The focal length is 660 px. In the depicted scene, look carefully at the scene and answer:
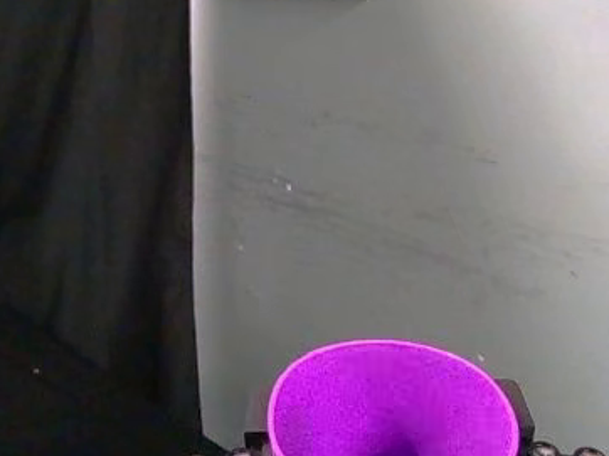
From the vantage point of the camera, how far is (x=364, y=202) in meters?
0.863

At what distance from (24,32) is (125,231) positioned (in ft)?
1.038

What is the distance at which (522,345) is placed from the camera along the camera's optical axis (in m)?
0.755

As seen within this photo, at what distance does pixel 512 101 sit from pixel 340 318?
38.2 cm

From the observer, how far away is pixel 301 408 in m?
0.160

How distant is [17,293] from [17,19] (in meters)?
0.381

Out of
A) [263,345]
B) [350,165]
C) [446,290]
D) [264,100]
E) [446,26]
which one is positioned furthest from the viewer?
[263,345]

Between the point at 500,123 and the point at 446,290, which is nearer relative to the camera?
the point at 500,123

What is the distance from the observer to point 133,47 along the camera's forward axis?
3.105ft

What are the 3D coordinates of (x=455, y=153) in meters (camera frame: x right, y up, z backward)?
(0.177, 0.087, -0.768)

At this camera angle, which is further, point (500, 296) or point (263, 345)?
point (263, 345)

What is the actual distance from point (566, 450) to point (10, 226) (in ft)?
2.511

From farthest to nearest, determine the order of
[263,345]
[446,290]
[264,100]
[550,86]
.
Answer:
[263,345], [264,100], [446,290], [550,86]

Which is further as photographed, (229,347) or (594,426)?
(229,347)

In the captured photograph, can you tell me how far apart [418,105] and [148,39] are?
411 millimetres

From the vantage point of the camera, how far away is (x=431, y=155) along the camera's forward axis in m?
0.788

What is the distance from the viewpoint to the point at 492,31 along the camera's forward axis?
713mm

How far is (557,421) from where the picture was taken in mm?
745

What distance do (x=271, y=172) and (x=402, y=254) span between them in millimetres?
240

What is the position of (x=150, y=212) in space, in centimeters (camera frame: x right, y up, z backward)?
(-22.6, 2.4, -99.3)

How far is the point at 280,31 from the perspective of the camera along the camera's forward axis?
909 millimetres

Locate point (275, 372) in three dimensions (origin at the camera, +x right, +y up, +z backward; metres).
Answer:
(-0.043, -0.217, -1.030)

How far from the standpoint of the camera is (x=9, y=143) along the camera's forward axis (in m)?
0.897
